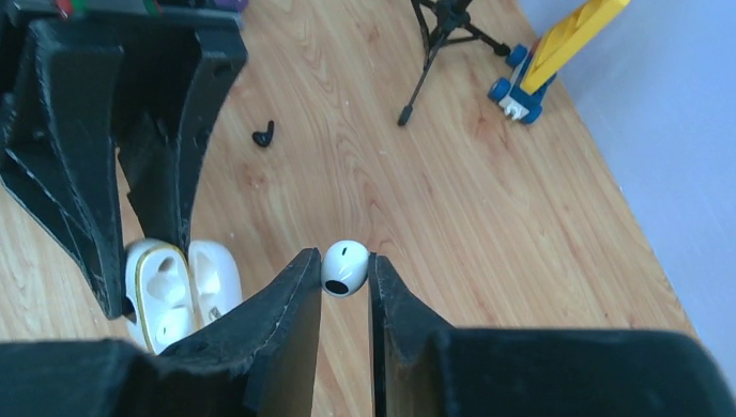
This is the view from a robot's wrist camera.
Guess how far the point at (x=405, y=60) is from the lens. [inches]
21
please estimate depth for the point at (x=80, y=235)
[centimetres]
19
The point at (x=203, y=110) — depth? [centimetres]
18
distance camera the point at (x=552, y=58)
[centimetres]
48
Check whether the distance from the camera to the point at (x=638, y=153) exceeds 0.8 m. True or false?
False.
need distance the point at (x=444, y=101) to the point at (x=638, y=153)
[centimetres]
24
